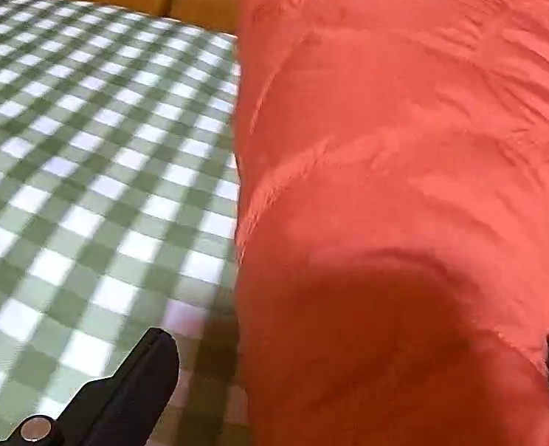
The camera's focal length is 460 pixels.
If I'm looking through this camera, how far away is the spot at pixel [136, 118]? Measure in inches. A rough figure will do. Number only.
10
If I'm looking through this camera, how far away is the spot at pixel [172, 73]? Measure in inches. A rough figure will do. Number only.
12
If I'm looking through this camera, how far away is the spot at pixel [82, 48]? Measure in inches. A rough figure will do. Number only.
12
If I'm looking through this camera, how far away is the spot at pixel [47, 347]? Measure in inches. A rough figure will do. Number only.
5
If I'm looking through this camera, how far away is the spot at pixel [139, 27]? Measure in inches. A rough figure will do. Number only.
14
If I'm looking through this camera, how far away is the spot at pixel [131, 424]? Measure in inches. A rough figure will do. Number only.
3
